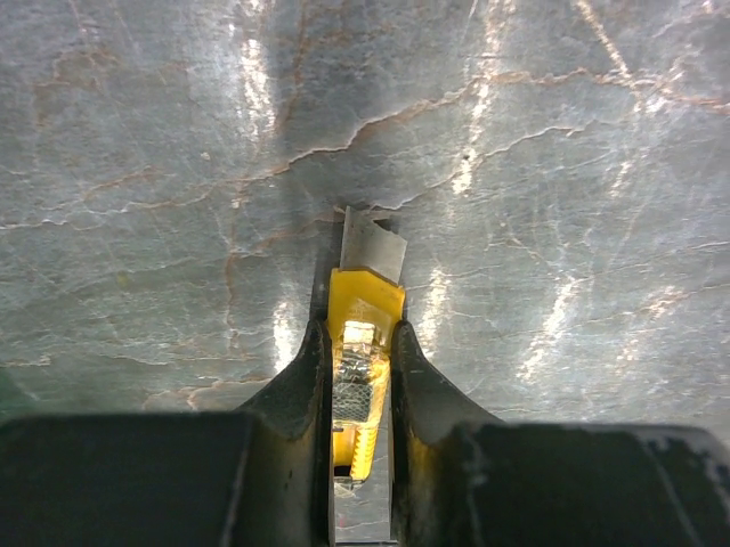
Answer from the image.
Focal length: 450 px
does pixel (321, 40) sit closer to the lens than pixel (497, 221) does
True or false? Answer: true
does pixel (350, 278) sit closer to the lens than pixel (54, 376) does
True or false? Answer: true
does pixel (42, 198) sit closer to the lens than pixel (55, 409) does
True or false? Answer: true
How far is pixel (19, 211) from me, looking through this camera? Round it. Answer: 12 cm
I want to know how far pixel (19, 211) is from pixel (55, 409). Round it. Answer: 10 cm
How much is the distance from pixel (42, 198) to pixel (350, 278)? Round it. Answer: 8 cm
